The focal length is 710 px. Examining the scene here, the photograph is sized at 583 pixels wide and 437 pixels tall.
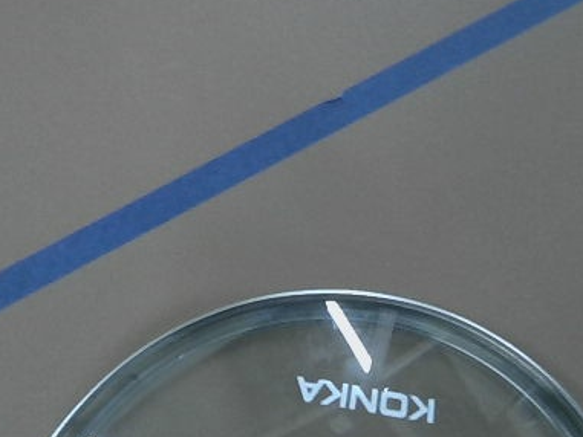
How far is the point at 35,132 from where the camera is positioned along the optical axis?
0.710ft

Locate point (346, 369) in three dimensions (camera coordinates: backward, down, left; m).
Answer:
(-0.199, 0.043, -0.016)

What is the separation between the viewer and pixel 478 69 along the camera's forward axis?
8.73 inches

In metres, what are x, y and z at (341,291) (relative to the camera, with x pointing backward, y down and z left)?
(-0.204, 0.021, -0.015)

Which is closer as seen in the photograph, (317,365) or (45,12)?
(317,365)

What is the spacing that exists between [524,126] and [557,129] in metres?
0.011

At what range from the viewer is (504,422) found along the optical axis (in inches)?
7.72

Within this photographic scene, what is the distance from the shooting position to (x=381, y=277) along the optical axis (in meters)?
0.208

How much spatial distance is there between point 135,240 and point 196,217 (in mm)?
19

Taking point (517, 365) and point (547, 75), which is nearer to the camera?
point (517, 365)

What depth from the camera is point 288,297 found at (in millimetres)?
202

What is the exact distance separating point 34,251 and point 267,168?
72 mm

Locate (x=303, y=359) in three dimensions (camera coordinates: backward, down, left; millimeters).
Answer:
(-200, 40, -3)

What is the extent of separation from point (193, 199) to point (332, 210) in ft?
0.136

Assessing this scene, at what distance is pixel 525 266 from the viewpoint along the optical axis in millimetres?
209

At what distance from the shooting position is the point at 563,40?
224 millimetres

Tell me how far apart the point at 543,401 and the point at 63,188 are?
152mm

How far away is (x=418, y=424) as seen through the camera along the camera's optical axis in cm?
19.6

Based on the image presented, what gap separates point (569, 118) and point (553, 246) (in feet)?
0.135

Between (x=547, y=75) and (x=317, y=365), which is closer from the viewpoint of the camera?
(x=317, y=365)

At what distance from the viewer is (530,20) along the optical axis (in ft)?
0.739
